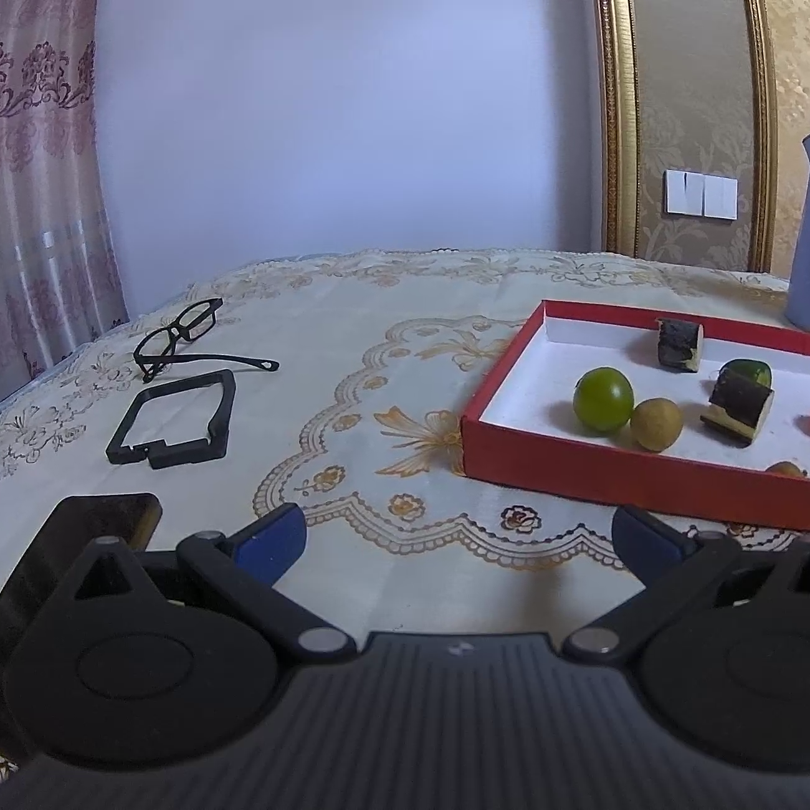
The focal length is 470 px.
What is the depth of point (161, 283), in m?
1.004
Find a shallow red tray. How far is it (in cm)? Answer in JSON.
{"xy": [540, 457], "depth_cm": 20.4}
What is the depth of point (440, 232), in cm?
95.6
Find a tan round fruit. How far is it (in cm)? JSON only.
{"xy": [658, 423], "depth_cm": 22.3}
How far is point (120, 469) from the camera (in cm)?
23.7
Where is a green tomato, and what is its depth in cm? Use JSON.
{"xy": [602, 397], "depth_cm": 24.0}
